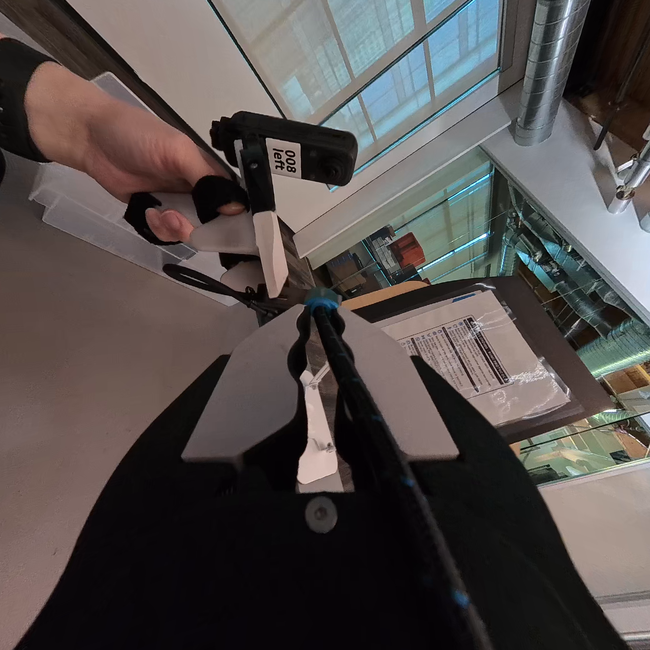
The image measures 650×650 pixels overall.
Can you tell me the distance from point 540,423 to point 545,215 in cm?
304.9

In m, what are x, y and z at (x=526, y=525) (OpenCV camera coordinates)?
(0.038, 0.038, 0.052)

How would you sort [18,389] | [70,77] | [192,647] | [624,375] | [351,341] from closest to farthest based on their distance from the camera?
[192,647] < [351,341] < [70,77] < [18,389] < [624,375]

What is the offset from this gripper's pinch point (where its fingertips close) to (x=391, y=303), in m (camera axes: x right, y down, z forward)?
(0.127, -0.033, 0.373)

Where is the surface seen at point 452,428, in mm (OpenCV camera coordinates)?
(33, 27, 70)

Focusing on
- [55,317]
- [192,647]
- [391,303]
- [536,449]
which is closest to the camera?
[192,647]

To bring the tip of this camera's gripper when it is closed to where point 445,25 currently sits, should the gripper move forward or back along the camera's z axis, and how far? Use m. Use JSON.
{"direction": "forward", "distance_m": 2.229}

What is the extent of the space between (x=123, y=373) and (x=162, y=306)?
0.115m

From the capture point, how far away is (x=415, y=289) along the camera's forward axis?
52.3 cm

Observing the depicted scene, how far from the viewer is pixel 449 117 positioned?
3000 mm

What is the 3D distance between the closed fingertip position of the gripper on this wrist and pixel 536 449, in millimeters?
6043

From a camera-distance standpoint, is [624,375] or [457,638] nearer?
[457,638]

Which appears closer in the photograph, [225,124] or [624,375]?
[225,124]

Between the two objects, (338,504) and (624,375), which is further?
(624,375)

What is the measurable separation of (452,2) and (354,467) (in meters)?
3.633

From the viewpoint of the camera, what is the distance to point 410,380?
85mm

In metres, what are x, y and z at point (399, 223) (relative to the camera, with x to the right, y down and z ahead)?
(1.182, -1.598, 4.298)

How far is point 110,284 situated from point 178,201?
0.188 m

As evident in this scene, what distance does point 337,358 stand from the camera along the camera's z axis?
92mm

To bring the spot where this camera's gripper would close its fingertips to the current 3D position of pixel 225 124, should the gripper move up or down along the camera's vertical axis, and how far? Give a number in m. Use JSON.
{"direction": "up", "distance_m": 0.165}

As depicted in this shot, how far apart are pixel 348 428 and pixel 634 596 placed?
4.500 meters

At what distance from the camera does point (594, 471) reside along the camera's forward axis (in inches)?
111.69

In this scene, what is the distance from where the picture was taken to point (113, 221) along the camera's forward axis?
0.311 meters

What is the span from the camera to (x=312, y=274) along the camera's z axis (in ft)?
12.474

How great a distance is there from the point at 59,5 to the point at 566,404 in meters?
3.117

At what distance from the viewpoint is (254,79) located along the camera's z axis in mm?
2255

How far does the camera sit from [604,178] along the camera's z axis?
2368 mm
